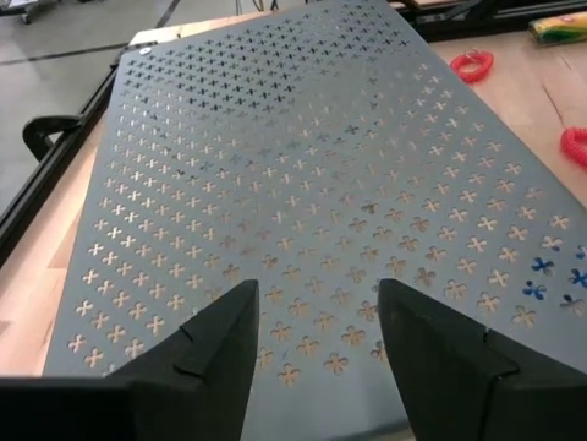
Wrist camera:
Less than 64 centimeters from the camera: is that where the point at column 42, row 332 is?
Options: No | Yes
Yes
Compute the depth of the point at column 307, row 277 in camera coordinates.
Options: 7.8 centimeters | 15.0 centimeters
15.0 centimeters
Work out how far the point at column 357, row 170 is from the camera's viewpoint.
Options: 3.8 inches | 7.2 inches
7.2 inches
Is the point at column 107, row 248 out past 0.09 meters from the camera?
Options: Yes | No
Yes
